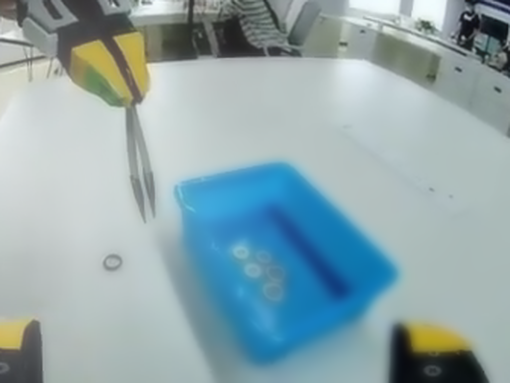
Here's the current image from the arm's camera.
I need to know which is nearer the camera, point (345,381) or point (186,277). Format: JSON {"value": "point (345,381)"}
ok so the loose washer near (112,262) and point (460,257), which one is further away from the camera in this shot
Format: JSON {"value": "point (460,257)"}
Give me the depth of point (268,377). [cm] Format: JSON {"value_cm": 19.8}
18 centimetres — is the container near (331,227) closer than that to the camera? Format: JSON {"value": false}
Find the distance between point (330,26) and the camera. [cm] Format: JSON {"value_cm": 365.6}
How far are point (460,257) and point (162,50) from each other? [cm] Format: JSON {"value_cm": 290.4}
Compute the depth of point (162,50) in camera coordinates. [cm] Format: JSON {"value_cm": 264.9}
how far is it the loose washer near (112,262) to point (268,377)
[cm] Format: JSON {"value_cm": 16.4}
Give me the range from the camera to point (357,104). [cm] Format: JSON {"value_cm": 68.2}
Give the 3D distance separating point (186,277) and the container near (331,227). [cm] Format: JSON {"value_cm": 13.4}
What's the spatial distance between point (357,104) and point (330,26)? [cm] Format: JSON {"value_cm": 360.9}
